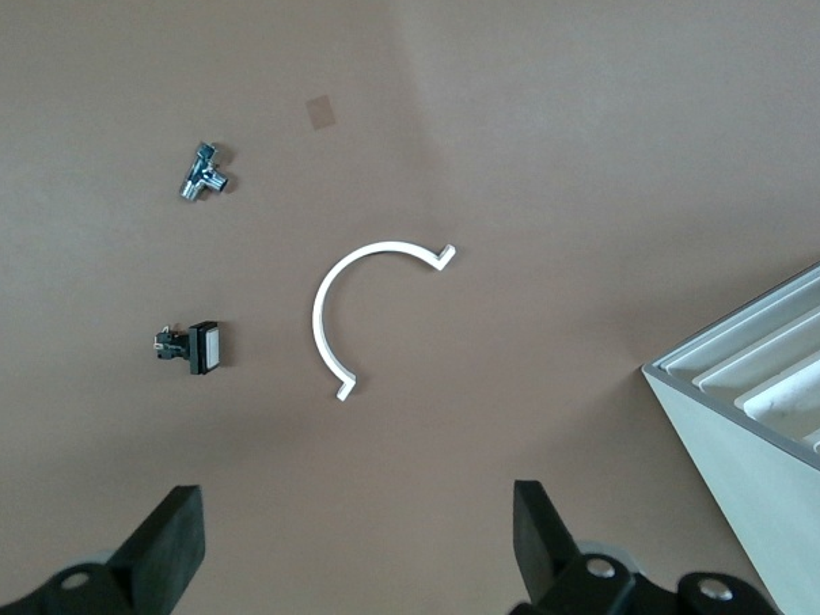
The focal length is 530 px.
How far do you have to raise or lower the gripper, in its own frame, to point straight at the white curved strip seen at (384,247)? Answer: Up 77 millimeters.
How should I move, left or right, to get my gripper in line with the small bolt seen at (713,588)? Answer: Right.
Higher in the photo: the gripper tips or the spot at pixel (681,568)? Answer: The gripper tips.
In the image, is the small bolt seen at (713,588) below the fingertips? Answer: Yes.
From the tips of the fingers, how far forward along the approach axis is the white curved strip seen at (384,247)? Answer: Approximately 389 millimeters.
